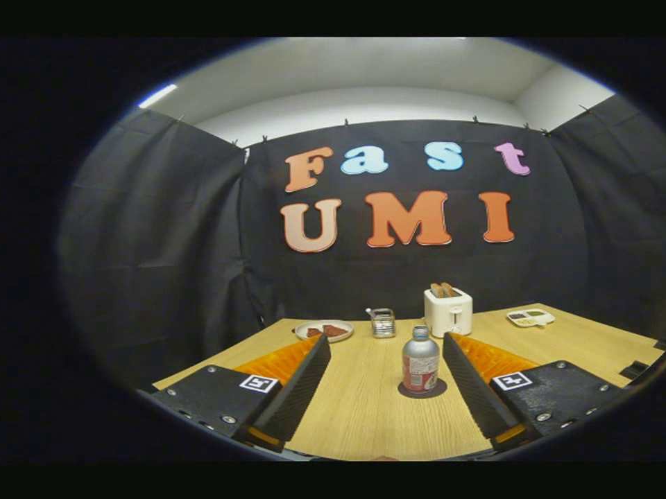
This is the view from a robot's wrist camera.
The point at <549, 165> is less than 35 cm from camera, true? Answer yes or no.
no
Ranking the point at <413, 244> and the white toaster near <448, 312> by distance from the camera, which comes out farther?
the point at <413, 244>
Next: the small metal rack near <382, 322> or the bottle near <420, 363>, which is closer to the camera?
the bottle
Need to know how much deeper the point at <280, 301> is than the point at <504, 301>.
32.2 cm
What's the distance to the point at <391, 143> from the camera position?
86.1 cm
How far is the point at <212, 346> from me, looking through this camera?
85.0 cm
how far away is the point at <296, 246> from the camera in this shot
100.0 cm
